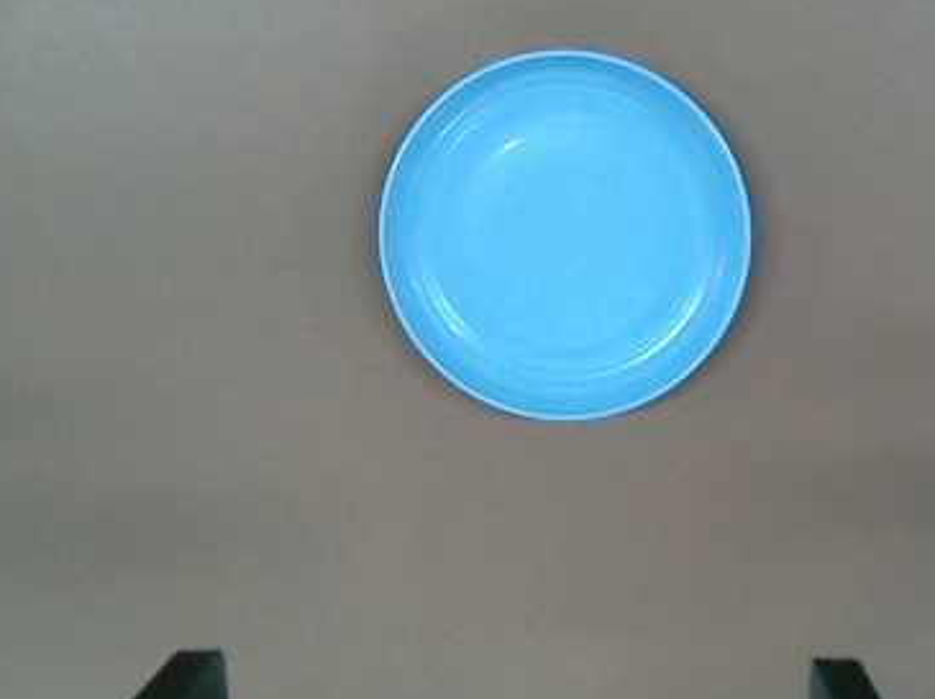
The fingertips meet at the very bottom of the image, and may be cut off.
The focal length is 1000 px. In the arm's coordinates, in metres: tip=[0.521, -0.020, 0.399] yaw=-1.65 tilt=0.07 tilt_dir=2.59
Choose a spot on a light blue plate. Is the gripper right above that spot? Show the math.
Light blue plate: at (567, 216)
Going straight down, the gripper lands at: (589, 301)
Offset right in the picture ≈ -0.012 m
Offset up in the picture ≈ 0.047 m
Picture right, in the arm's axes = (cos(yaw), sin(yaw)) = (cos(-1.65), sin(-1.65)) = (-0.079, -0.997)
Picture up, in the arm's axes = (-sin(yaw), cos(yaw)) = (0.997, -0.079)
Move = offset right * picture right + offset up * picture up = -0.012 * (-0.079, -0.997) + 0.047 * (0.997, -0.079) = (0.048, 0.008) m
Target = tip + move = (0.521, -0.020) + (0.048, 0.008) = (0.569, -0.012) m
Length of the move = sqrt(0.048^2 + 0.008^2) = 0.049 m
Lined up (within 0.02 m)? 0.049 >= 0.02, so no
